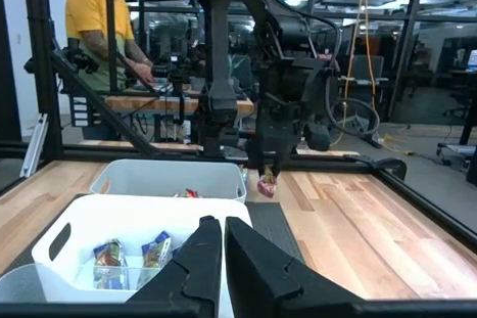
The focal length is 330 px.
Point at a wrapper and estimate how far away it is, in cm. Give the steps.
Pixel: (109, 252)
Edge pixels: (95, 264), (126, 264)
Span in the image = 126 − 95 = 31 px
Real span ≈ 3.3 cm
Distance from the camera = focal length × real span / span in the image = 330 × 3.3 / 31 = 35.1 cm
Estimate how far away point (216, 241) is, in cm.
8.5
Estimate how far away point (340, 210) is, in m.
0.56
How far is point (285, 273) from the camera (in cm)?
6.9
